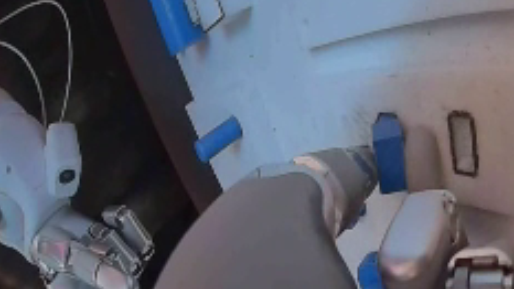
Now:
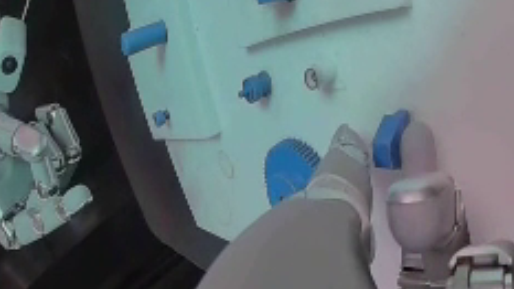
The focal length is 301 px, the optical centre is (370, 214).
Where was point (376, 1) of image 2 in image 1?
[492, 204]
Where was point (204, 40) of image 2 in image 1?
[285, 146]
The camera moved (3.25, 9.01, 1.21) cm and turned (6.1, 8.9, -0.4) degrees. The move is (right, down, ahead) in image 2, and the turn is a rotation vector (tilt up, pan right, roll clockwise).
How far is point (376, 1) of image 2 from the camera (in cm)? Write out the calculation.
Same point in image 1: (492, 204)
Lens distortion: too large to triangulate
Depth: about 12.6 cm
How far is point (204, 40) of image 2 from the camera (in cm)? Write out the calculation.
Same point in image 1: (285, 146)
Lens distortion: too large to triangulate
Depth: about 19.9 cm
